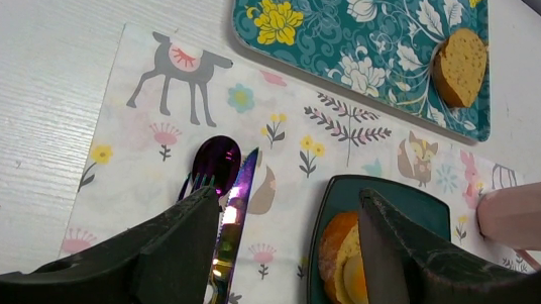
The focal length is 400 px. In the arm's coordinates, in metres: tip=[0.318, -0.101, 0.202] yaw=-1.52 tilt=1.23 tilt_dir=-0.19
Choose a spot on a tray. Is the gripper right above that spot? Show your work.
Tray: pixel (354, 4)
Where the gripper would land: (156, 229)
Error right in the picture ≈ 0.190 m
Error up in the picture ≈ 0.261 m
Picture right, in the arm's axes = (cos(yaw), sin(yaw)) = (cos(-1.52), sin(-1.52)) = (0.051, -0.999)
Picture up, in the arm's axes = (-sin(yaw), cos(yaw)) = (0.999, 0.051)
Move = error right × picture right + error up × picture up = 0.190 × (0.051, -0.999) + 0.261 × (0.999, 0.051) = (0.270, -0.176) m
Goal = tip + move = (0.318, -0.101) + (0.270, -0.176) = (0.588, -0.277) m
Distance to move = √(0.270² + (-0.176)²) = 0.322 m
Lined up (within 0.02 m)? 0.322 ≥ 0.02, so no
